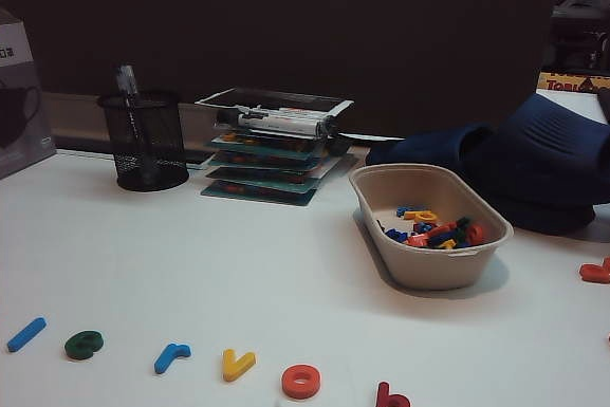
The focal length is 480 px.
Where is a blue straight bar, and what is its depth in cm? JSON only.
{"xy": [25, 334], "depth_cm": 33.7}
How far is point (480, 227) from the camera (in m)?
0.431
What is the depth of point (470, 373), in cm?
31.9
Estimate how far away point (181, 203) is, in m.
0.541
